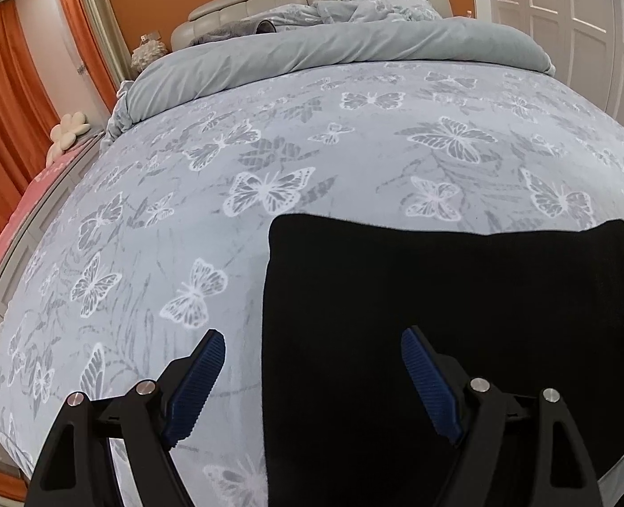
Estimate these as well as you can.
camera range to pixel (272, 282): 184 mm
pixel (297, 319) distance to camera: 166 mm
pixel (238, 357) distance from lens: 197 mm
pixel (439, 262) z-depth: 172 mm
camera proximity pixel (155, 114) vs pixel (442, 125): pixel (442, 125)
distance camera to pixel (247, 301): 230 mm
